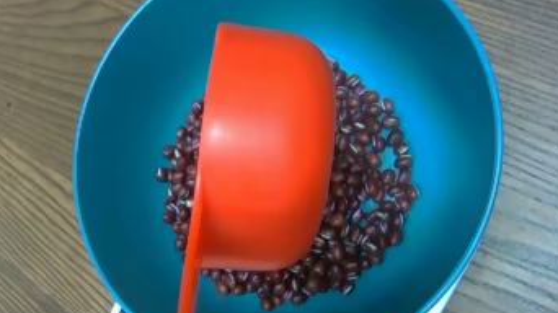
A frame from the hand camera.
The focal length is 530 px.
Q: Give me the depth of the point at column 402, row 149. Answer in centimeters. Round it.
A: Approx. 24 cm.
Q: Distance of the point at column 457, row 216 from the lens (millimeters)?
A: Approx. 206 mm.
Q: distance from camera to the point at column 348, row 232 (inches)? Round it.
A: Approx. 10 in.
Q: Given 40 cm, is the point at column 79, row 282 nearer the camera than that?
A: Yes.
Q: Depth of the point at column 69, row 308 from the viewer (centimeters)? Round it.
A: Approx. 33 cm.
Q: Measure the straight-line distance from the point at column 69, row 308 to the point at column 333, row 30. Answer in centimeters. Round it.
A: Approx. 24 cm.
